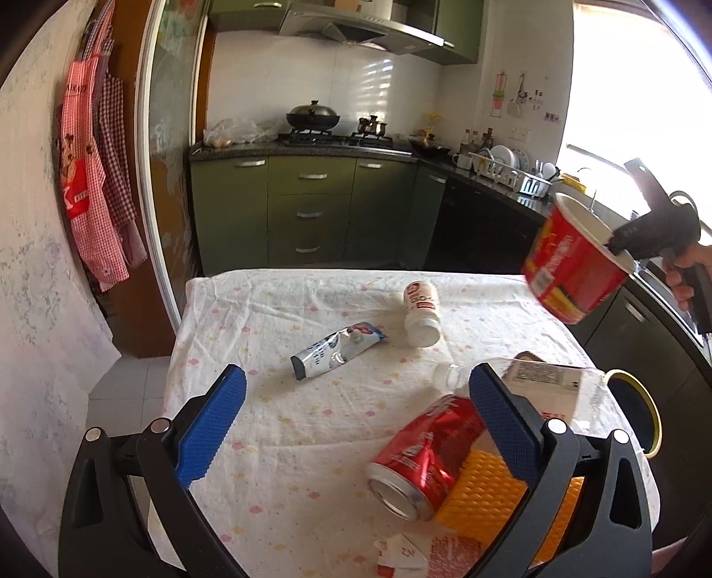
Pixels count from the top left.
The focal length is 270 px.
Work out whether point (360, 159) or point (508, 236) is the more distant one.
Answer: point (360, 159)
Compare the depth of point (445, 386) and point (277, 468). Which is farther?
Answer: point (445, 386)
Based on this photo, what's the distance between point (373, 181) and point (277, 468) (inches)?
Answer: 58.7
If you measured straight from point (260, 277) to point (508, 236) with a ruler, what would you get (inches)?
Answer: 39.8
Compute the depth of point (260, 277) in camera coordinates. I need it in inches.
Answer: 14.4
